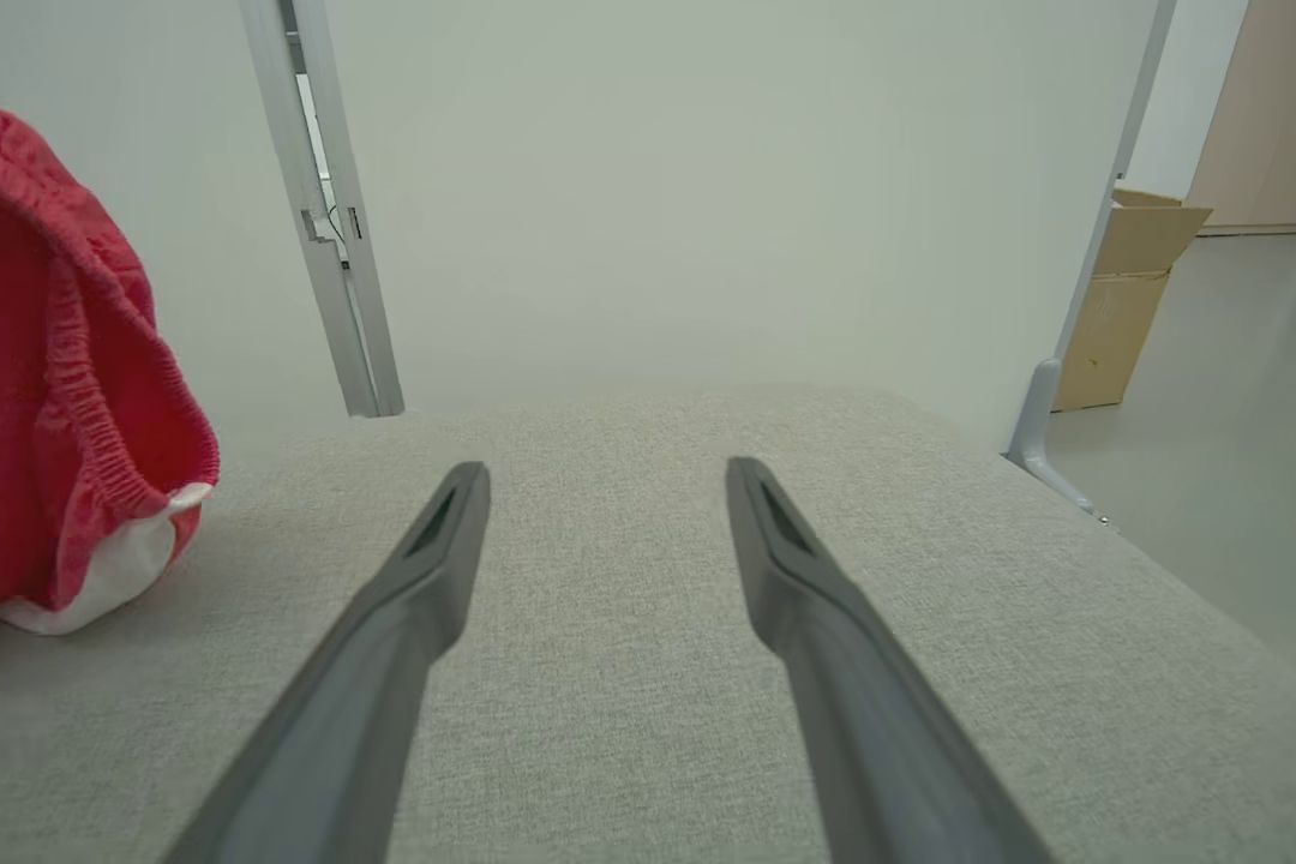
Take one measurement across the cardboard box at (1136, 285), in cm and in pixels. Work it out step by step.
Real size ≈ 43.1 cm
Edge pixels: (1102, 405), (1163, 196)
Size in pixels = √((1163 − 1102)² + (405 − 196)²) = 218 px
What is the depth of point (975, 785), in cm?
5.3
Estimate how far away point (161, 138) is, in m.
0.624
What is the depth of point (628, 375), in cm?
81.1
